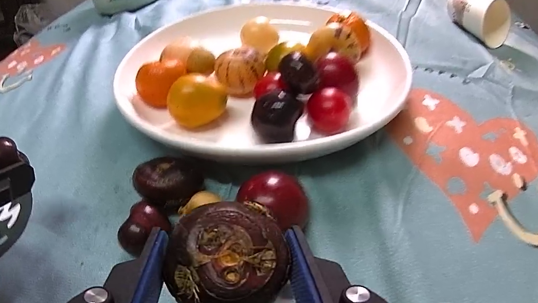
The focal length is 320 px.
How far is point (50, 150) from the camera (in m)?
0.26
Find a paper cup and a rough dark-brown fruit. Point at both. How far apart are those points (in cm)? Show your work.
Paper cup: at (482, 14), depth ~ 27.1 cm
Rough dark-brown fruit: at (228, 256), depth ~ 10.1 cm
Difference across the image ~ 38.2 cm
Depth difference = 27.1 - 10.1 = 17.0 cm
Distance = sqrt(difference across the image**2 + depth difference**2) = sqrt(38.2**2 + 17.0**2) = 41.8 cm
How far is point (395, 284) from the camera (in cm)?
13.9
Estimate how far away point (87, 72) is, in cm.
33.8
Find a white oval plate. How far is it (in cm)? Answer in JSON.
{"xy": [385, 70], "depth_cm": 24.9}
